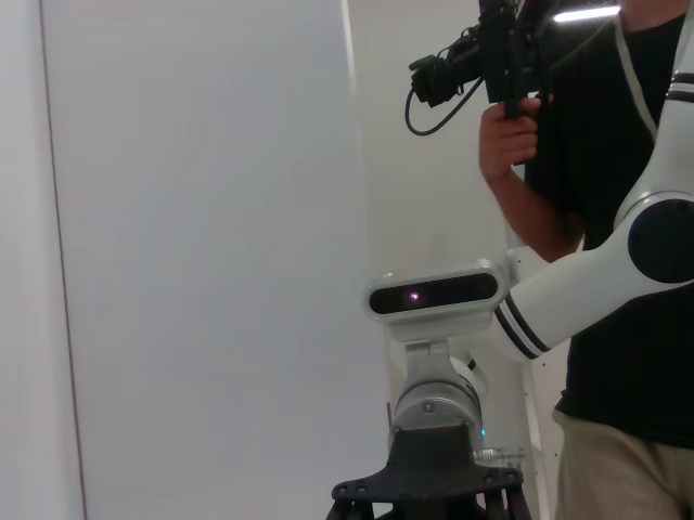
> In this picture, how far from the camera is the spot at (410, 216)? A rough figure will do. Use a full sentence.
The depth of the spot at (410, 216) is 64 in.
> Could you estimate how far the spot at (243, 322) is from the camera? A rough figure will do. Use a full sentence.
The estimated depth of the spot at (243, 322) from the camera is 31 in.
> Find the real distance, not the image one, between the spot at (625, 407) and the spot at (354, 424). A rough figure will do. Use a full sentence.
The spot at (625, 407) and the spot at (354, 424) are 15 in apart.
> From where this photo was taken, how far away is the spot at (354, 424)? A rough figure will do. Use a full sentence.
The distance from the camera to the spot at (354, 424) is 30 in.
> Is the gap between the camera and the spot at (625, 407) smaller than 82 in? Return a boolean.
True
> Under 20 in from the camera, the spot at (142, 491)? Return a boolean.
False
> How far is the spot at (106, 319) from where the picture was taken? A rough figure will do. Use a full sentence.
From the viewpoint of this photo, the spot at (106, 319) is 31 in away.
